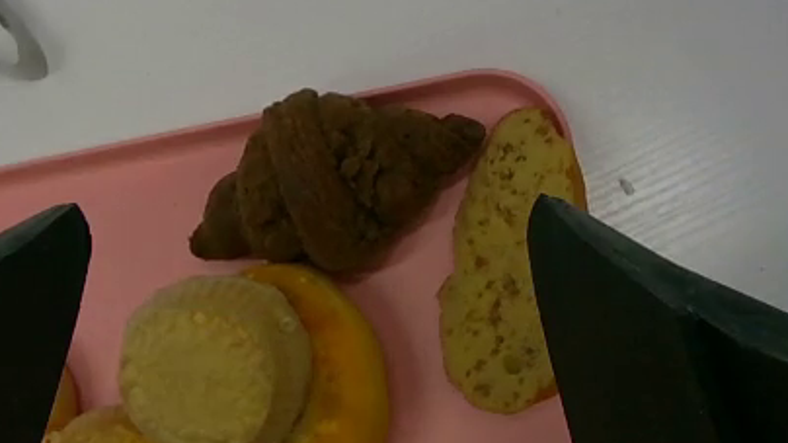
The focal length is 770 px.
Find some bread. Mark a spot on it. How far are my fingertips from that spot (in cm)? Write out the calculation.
Where the fingertips would meet: pixel (306, 222), depth ~ 14.9 cm
Bread: pixel (496, 360), depth ~ 25.8 cm
Ahead = object depth - fingertip depth = 25.8 - 14.9 = 10.9 cm
Right of the fingertips ~ 6.0 cm
Down from the fingertips ~ 6.0 cm
Straight-line distance = sqrt(ahead**2 + right**2 + down**2) = sqrt(10.9**2 + 6.0**2 + 6.0**2) = 13.8 cm
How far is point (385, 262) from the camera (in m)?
0.313
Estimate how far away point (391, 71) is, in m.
0.335
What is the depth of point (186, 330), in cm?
25.1
